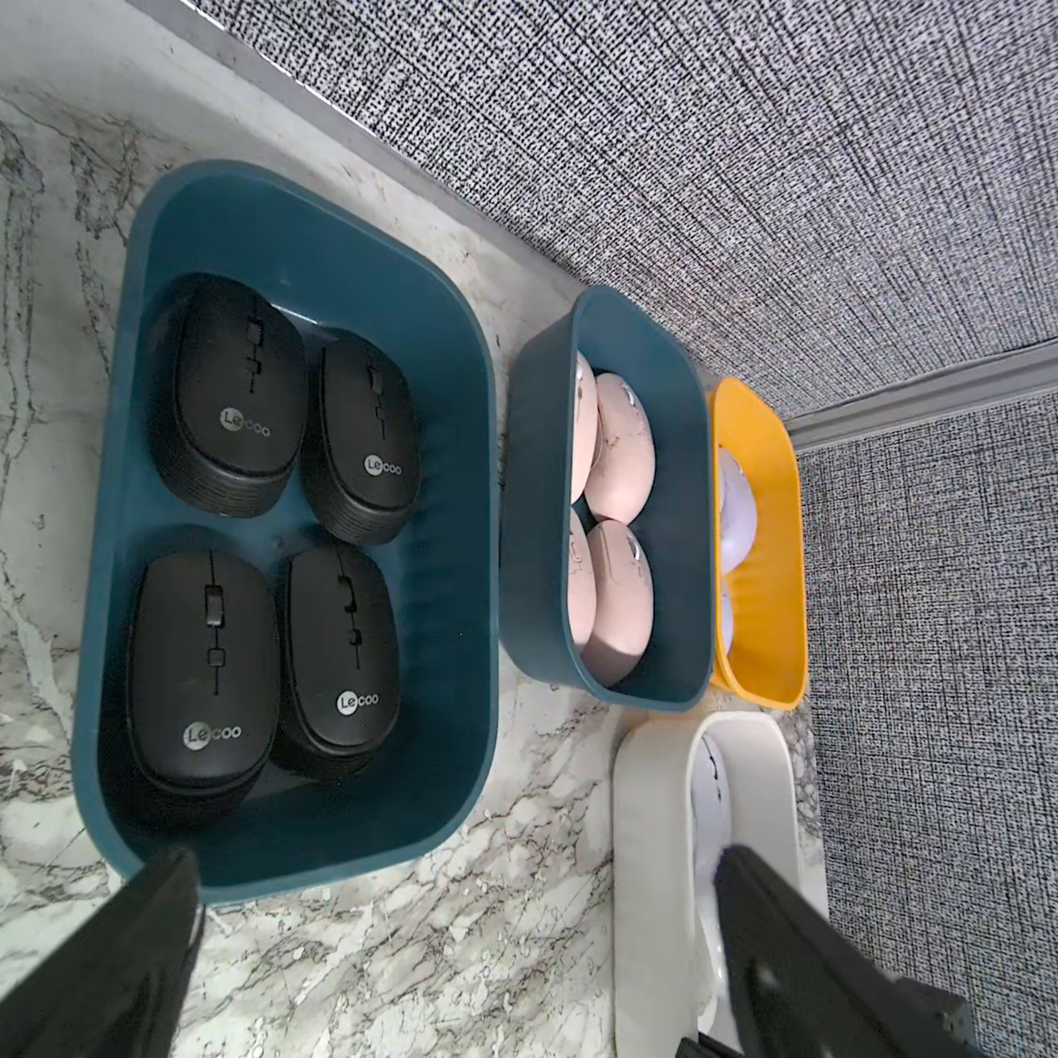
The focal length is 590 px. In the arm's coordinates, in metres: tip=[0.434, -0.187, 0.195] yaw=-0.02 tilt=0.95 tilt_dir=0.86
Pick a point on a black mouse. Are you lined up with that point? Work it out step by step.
Black mouse: pixel (235, 391)
Spot straight below the gripper: (163, 771)
Offset right in the picture ~ 0.019 m
Offset up in the picture ~ 0.137 m
Picture right, in the arm's axes = (cos(yaw), sin(yaw)) = (cos(-0.02), sin(-0.02)) = (1.000, -0.020)
Picture up, in the arm's axes = (-sin(yaw), cos(yaw)) = (0.020, 1.000)
Move = offset right * picture right + offset up * picture up = 0.019 * (1.000, -0.020) + 0.137 * (0.020, 1.000) = (0.022, 0.137) m
Target = tip + move = (0.434, -0.187) + (0.022, 0.137) = (0.456, -0.050) m
Distance to move = sqrt(0.022**2 + 0.137**2) = 0.139 m
Lined up (within 0.02 m)? 0.139 >= 0.02, so no
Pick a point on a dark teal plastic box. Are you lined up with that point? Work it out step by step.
Dark teal plastic box: pixel (229, 222)
Spot straight below the gripper: (163, 771)
Offset right in the picture ~ 0.006 m
Offset up in the picture ~ 0.197 m
Picture right, in the arm's axes = (cos(yaw), sin(yaw)) = (cos(-0.02), sin(-0.02)) = (1.000, -0.020)
Picture up, in the arm's axes = (-sin(yaw), cos(yaw)) = (0.020, 1.000)
Move = offset right * picture right + offset up * picture up = 0.006 * (1.000, -0.020) + 0.197 * (0.020, 1.000) = (0.010, 0.197) m
Target = tip + move = (0.434, -0.187) + (0.010, 0.197) = (0.444, 0.010) m
Distance to move = sqrt(0.010**2 + 0.197**2) = 0.197 m
Lined up (within 0.02 m)? 0.197 >= 0.02, so no
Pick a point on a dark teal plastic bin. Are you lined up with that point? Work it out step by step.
Dark teal plastic bin: pixel (606, 328)
Spot straight below the gripper: (163, 771)
Offset right in the picture ~ 0.249 m
Offset up in the picture ~ 0.238 m
Picture right, in the arm's axes = (cos(yaw), sin(yaw)) = (cos(-0.02), sin(-0.02)) = (1.000, -0.020)
Picture up, in the arm's axes = (-sin(yaw), cos(yaw)) = (0.020, 1.000)
Move = offset right * picture right + offset up * picture up = 0.249 * (1.000, -0.020) + 0.238 * (0.020, 1.000) = (0.254, 0.233) m
Target = tip + move = (0.434, -0.187) + (0.254, 0.233) = (0.688, 0.046) m
Distance to move = sqrt(0.254**2 + 0.233**2) = 0.345 m
Lined up (within 0.02 m)? 0.345 >= 0.02, so no
